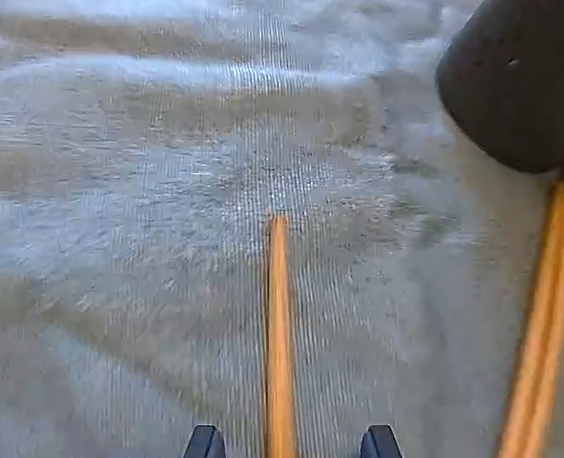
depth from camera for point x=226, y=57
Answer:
0.197 m
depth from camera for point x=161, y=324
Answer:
0.138 m
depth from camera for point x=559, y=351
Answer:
0.164 m
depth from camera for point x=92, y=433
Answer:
0.118 m
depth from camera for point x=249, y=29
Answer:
0.209 m
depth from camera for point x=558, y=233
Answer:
0.194 m
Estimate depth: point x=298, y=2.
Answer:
0.228 m
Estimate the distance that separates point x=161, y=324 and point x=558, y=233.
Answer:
0.160 m
